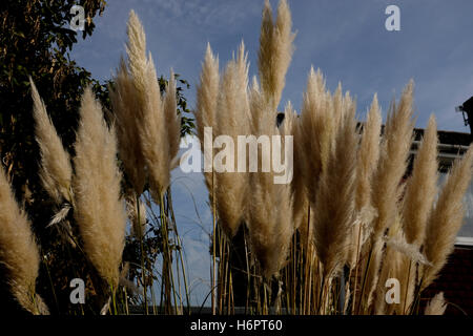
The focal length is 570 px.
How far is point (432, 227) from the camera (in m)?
1.501
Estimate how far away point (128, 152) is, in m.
1.516
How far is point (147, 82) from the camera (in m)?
1.501
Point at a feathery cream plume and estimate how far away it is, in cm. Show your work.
Location: (388, 184)
Edges: (365, 306), (411, 81)
Span in pixels = √((411 − 365)² + (306 − 81)²) = 230 px
Real span ≈ 58.0 cm
Distance = focal length × real span ÷ span in pixels = 570 × 58.0 ÷ 230 = 143.7 cm
